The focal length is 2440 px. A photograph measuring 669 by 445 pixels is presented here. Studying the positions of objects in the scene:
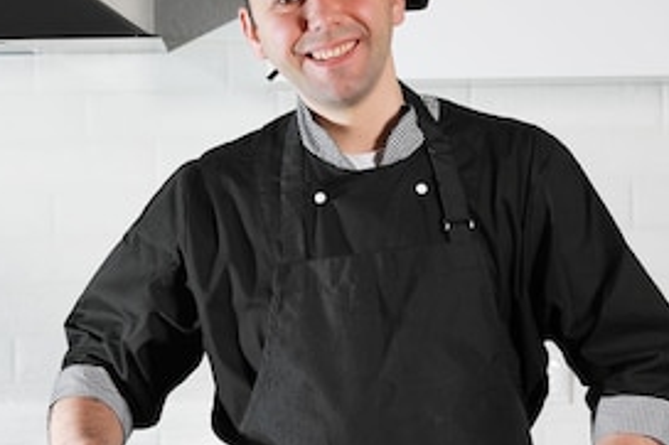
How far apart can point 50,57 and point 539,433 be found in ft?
4.43

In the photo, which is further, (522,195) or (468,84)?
(468,84)

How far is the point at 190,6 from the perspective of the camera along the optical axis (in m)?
5.29

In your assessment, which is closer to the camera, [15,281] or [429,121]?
[429,121]

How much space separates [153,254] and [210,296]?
0.11 meters

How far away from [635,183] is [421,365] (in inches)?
77.8

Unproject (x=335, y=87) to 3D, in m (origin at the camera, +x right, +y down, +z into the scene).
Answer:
(0.00, -0.19, 3.41)

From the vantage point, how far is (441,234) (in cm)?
350

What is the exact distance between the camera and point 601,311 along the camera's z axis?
3.45 metres

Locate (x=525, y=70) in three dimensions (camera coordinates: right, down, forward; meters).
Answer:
(0.38, -0.30, 4.89)

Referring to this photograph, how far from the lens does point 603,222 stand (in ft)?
11.4

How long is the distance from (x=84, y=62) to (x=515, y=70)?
39.3 inches

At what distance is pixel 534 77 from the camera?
16.1ft

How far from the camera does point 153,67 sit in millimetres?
5312

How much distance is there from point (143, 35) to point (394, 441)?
5.47ft

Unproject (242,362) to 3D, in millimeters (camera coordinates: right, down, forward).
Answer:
(-134, 204, 3539)

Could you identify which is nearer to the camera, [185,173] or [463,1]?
[185,173]

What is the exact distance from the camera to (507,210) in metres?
3.51

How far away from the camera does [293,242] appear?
352cm

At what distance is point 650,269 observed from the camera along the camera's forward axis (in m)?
5.33

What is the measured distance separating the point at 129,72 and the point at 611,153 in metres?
1.06
